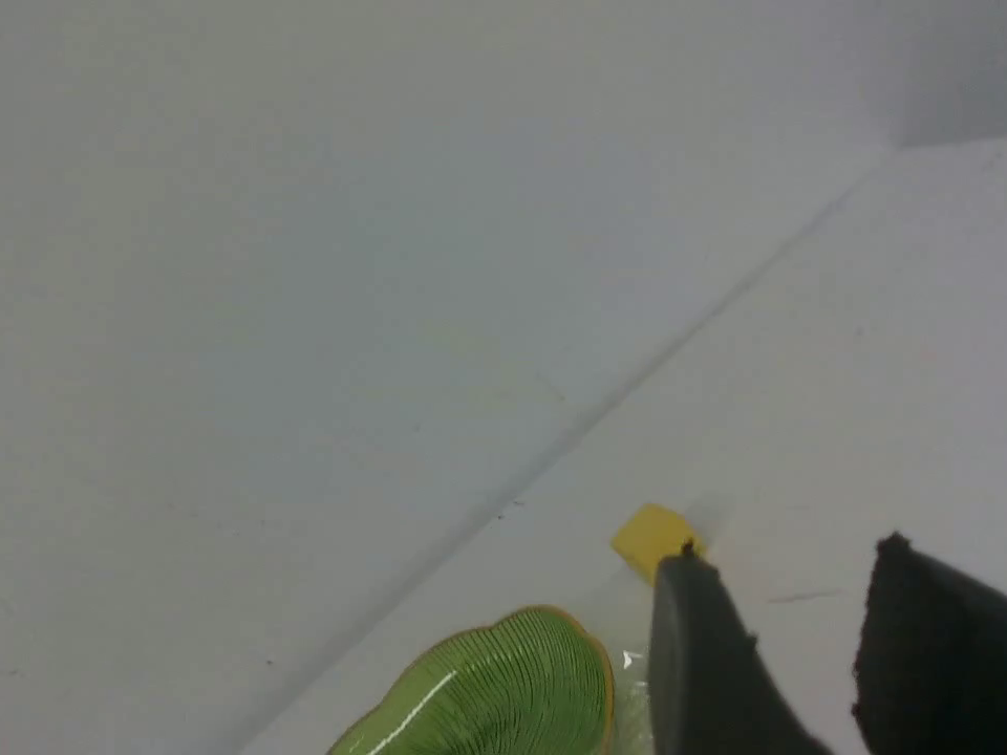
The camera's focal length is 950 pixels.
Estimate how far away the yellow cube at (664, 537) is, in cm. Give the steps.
True span ≈ 4.2 cm
Edges: (631, 569), (685, 518)
Span in the image = √((685 - 631)² + (569 - 518)²) = 74 px
Depth = focal length · true span / span in the image = 950 · 4.2 / 74 = 53.9 cm
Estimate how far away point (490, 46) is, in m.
0.696
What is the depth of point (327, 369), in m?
0.765
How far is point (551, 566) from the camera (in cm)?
66.9
